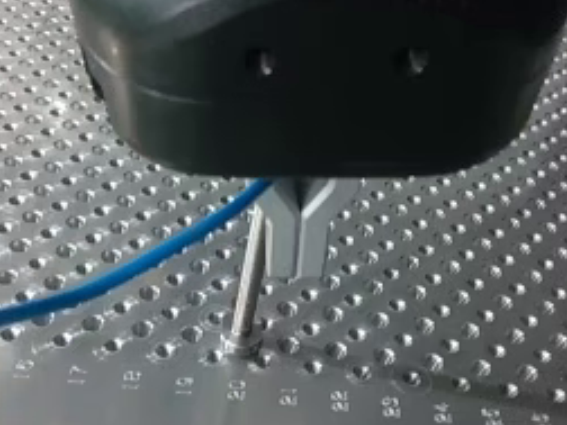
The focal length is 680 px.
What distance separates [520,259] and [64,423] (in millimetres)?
230

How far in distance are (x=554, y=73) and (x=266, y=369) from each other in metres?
0.365

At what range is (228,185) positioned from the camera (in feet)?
1.161

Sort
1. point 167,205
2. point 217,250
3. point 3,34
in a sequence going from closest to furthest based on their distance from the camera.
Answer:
point 217,250
point 167,205
point 3,34

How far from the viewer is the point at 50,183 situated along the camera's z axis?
0.333 m

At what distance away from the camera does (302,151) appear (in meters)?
0.089

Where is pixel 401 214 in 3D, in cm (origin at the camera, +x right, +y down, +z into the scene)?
(6.2, 0.1, 36.2)

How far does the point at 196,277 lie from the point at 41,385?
0.269ft

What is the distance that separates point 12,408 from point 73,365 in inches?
1.05

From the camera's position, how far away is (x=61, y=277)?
28.7cm

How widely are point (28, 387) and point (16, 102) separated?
0.197 m

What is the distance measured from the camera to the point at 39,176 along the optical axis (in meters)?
0.335

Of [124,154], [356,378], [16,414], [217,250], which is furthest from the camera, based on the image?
[124,154]

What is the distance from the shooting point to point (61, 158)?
1.145 ft

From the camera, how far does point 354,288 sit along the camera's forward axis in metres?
0.311

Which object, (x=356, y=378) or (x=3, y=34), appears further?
(x=3, y=34)

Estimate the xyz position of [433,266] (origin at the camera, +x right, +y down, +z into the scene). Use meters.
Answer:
(0.071, 0.026, 0.332)

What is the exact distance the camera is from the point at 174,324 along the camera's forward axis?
0.909 ft

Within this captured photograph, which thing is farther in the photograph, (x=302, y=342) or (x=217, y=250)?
(x=217, y=250)

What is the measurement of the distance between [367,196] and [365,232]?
0.027 meters

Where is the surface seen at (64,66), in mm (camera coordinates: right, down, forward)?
(-136, -91, 421)

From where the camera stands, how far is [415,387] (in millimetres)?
273

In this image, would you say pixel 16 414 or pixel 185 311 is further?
pixel 185 311
